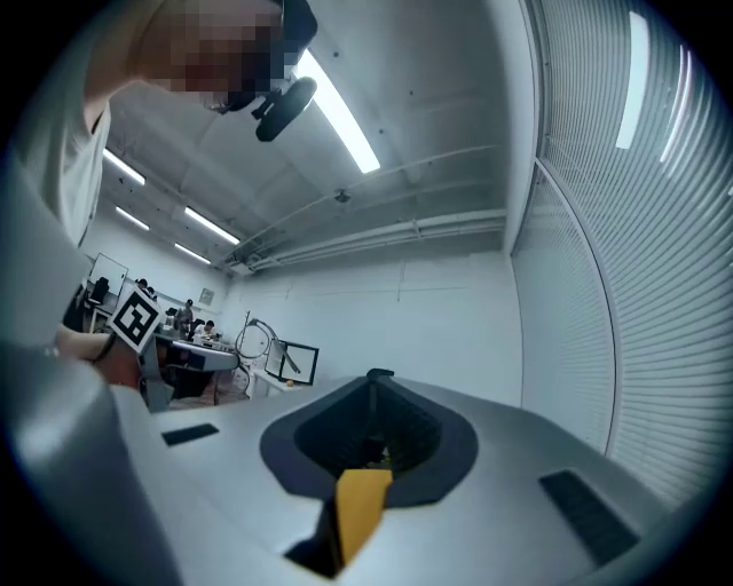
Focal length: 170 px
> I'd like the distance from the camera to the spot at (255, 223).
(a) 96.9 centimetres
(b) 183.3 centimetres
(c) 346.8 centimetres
c
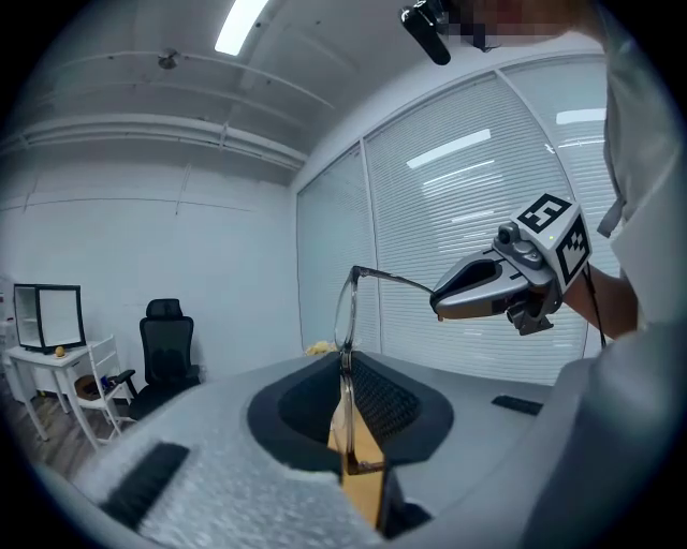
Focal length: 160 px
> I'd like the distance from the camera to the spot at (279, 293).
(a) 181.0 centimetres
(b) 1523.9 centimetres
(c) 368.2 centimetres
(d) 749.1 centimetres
a
